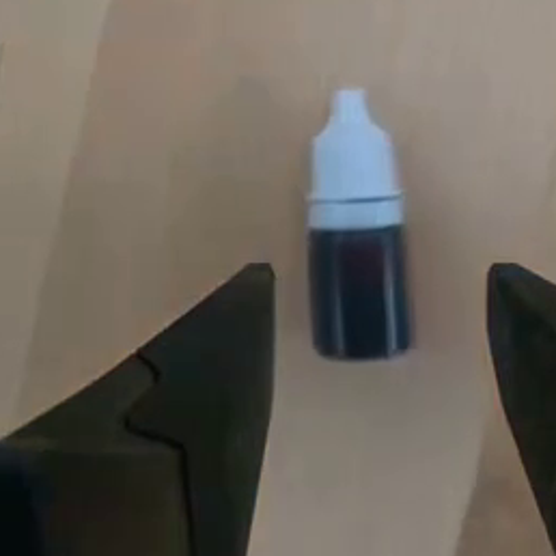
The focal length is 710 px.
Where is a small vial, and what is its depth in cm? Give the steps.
Pixel: (358, 292)
Edges: (346, 89), (363, 358)
Apparent size = √((363 − 346)² + (358 − 89)²) = 270 px
Physical size ≈ 4.9 cm
Distance = focal length × physical size / apparent size = 710 × 4.9 / 270 = 12.9 cm
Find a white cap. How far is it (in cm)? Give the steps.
Pixel: (354, 199)
Edges: (356, 89), (356, 227)
Apparent size = 227 − 89 = 138 px
Physical size ≈ 2.6 cm
Distance = focal length × physical size / apparent size = 710 × 2.6 / 138 = 13.4 cm
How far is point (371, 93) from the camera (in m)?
0.140
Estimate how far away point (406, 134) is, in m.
0.141
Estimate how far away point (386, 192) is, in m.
0.125
